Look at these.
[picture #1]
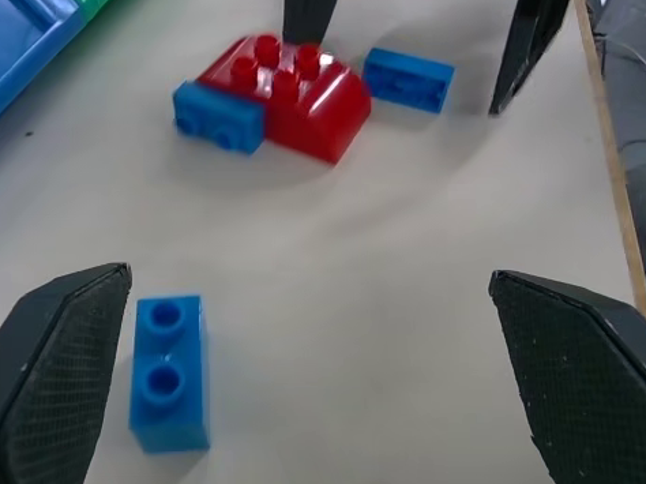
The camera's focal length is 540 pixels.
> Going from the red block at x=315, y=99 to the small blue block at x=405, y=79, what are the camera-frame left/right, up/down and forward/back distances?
34 mm to the right, 12 mm up, 16 mm forward
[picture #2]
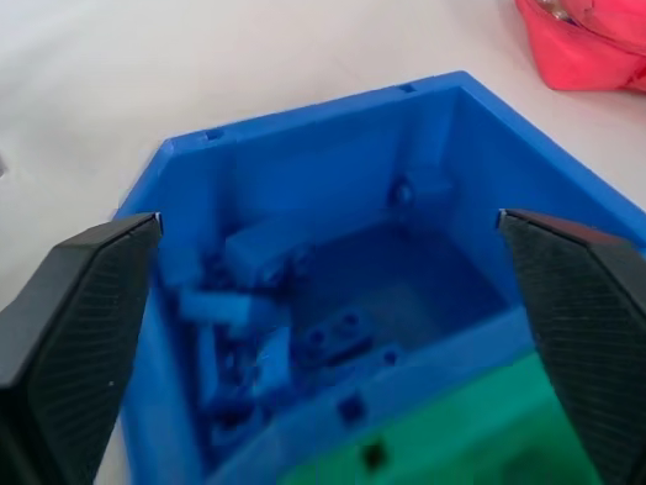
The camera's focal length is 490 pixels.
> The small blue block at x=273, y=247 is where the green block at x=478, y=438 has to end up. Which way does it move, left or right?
Left
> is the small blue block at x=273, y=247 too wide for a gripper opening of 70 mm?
Nope
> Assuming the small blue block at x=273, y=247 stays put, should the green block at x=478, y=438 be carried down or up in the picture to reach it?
Up
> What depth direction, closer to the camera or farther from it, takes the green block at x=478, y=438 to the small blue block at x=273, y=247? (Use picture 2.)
Farther
